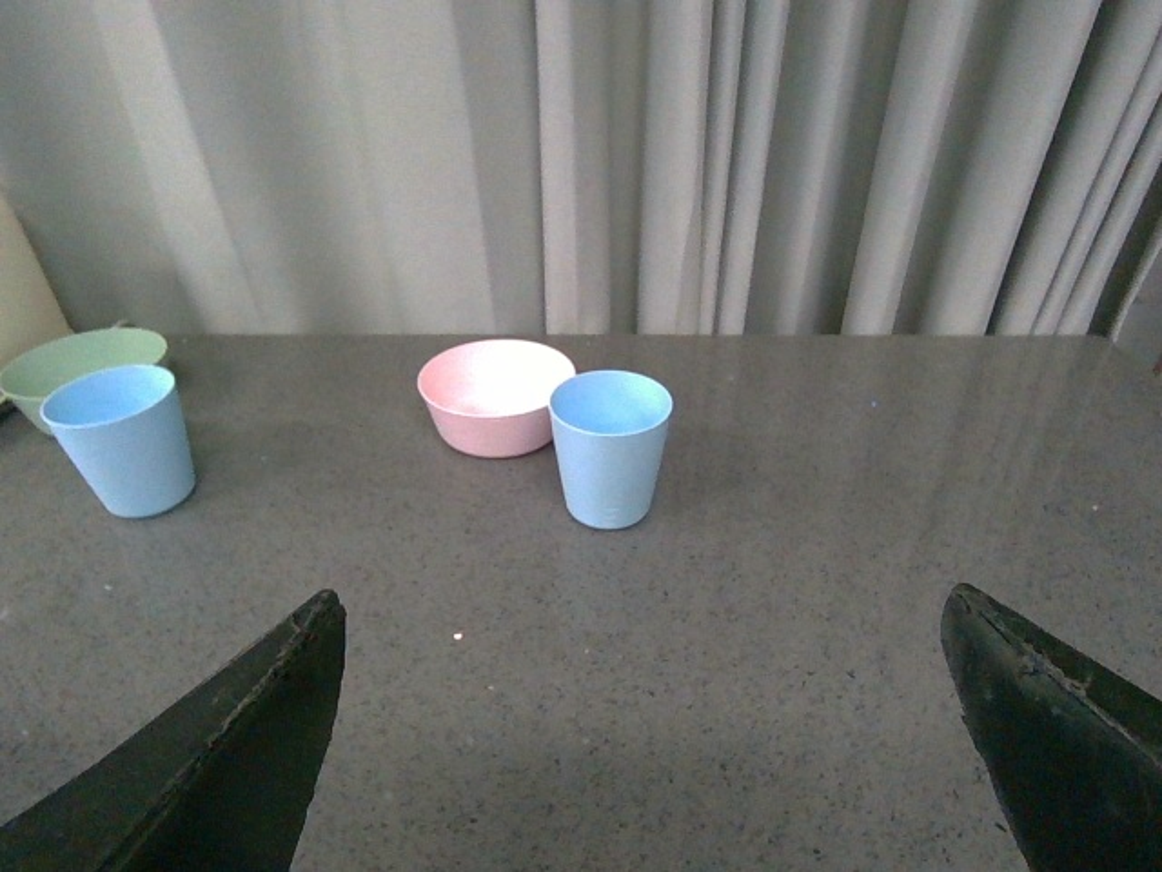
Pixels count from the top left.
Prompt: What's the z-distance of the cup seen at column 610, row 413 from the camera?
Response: 19.1 in

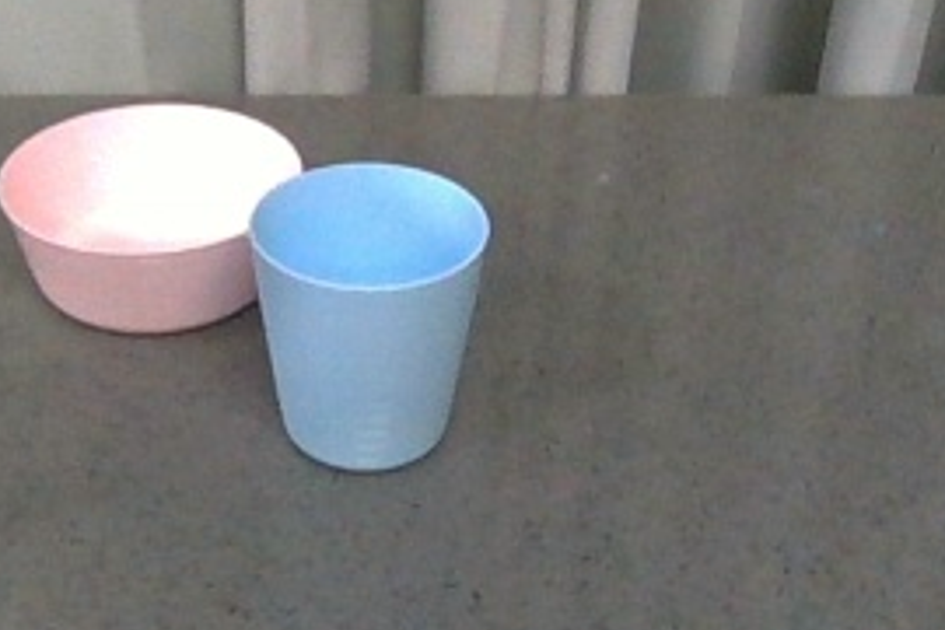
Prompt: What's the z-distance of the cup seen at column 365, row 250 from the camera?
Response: 19.1 in

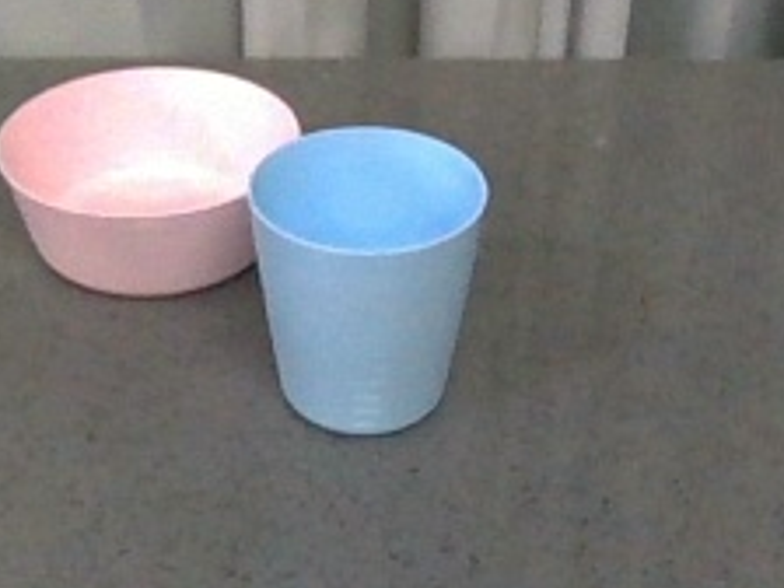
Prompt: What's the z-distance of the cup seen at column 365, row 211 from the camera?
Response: 19.1 in

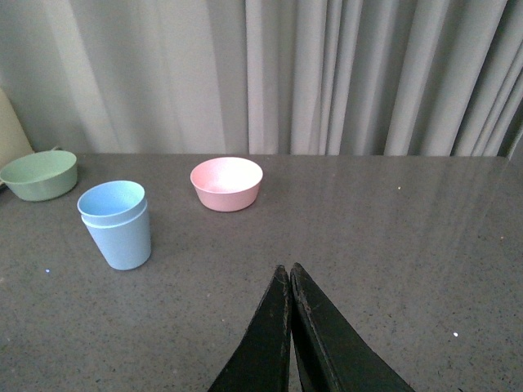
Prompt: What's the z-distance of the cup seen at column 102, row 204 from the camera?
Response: 16.4 in

